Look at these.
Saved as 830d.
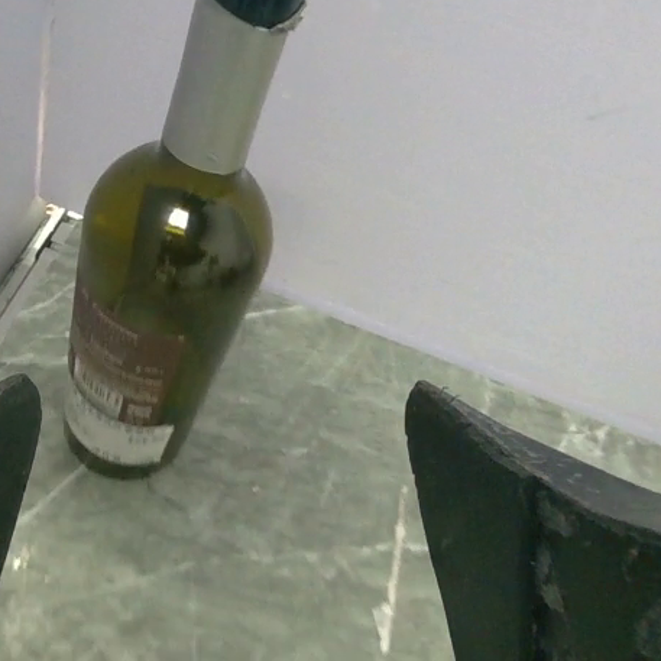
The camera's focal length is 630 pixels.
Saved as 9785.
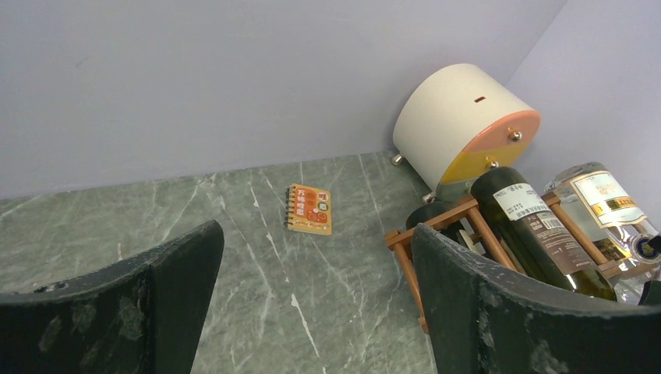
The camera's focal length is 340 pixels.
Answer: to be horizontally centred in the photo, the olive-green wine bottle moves left.
